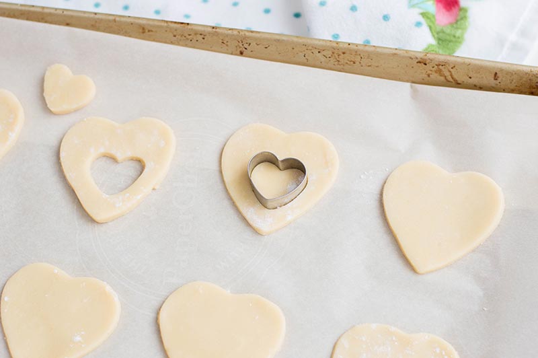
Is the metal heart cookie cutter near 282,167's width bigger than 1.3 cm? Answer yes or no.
yes
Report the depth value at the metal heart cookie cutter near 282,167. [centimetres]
51.9 cm
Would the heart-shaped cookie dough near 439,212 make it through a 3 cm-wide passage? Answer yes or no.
no
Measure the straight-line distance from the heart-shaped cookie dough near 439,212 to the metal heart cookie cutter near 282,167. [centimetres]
8.7 cm
